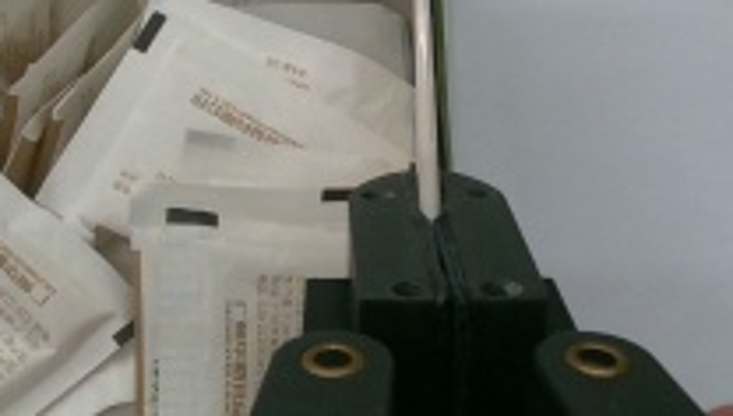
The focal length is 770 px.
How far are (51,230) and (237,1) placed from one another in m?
0.077

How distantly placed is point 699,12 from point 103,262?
0.245m

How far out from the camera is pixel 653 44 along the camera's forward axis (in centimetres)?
28.4

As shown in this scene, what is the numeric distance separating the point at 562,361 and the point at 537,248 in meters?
0.163

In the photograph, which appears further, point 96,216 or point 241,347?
point 96,216

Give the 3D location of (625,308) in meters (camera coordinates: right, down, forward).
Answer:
(0.071, 0.028, 0.213)

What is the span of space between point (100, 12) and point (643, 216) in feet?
0.539

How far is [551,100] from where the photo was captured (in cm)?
27.0

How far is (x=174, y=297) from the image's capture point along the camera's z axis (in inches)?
4.74

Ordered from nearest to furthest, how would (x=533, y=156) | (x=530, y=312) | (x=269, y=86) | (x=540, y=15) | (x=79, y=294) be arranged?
(x=530, y=312) → (x=79, y=294) → (x=269, y=86) → (x=533, y=156) → (x=540, y=15)

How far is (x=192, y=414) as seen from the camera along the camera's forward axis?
0.386ft

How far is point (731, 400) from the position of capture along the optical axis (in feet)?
0.631

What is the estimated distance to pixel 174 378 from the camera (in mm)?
119

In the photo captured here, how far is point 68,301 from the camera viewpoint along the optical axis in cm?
14.4

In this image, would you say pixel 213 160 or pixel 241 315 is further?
pixel 213 160

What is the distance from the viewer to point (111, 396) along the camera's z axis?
0.150 m

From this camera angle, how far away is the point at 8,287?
14.4 centimetres

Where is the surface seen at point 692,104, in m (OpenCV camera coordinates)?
(0.111, -0.036, 0.261)

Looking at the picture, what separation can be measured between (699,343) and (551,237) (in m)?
0.051

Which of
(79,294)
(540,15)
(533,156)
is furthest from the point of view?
(540,15)

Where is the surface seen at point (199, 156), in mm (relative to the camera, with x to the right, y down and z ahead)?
(-35, -11, 160)

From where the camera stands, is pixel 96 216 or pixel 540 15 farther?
pixel 540 15

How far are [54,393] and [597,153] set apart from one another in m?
0.179
